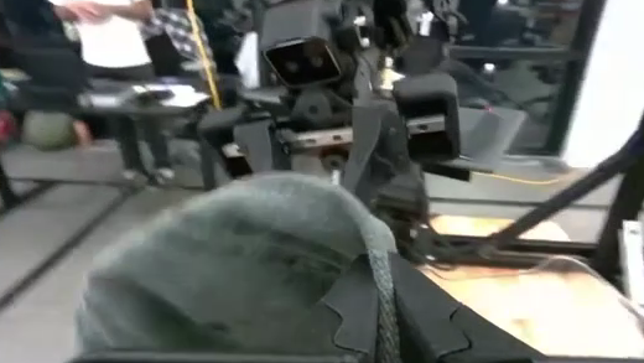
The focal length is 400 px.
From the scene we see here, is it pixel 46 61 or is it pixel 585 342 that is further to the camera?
pixel 46 61

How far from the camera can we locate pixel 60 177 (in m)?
3.36

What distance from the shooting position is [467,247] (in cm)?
73.6

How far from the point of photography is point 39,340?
1.75 metres

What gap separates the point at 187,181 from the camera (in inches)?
121.81

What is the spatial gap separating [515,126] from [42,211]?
9.960 ft

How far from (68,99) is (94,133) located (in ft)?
7.58

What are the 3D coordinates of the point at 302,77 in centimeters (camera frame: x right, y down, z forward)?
(-1.3, -7.3, 28.7)

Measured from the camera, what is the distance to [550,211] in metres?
0.67

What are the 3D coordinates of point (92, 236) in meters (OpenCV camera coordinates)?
(-1.441, 0.345, 2.536)

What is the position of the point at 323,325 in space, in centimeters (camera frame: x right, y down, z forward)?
(0.0, 2.3, 6.3)

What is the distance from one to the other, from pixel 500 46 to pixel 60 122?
4.10 m

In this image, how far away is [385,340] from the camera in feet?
0.25

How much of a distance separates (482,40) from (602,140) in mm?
1306

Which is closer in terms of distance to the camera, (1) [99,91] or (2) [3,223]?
(1) [99,91]

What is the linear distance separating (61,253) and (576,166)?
12.897ft

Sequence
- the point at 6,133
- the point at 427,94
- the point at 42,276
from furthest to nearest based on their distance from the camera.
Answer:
1. the point at 6,133
2. the point at 42,276
3. the point at 427,94

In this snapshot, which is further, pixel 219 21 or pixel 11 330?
pixel 219 21

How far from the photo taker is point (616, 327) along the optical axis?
587 mm

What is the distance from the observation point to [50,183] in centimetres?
324.9

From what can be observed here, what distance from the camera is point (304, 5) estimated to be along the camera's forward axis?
0.27 metres

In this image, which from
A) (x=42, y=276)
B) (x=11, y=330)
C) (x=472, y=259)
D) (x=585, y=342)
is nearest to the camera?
(x=585, y=342)

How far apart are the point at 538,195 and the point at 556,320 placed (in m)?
2.77
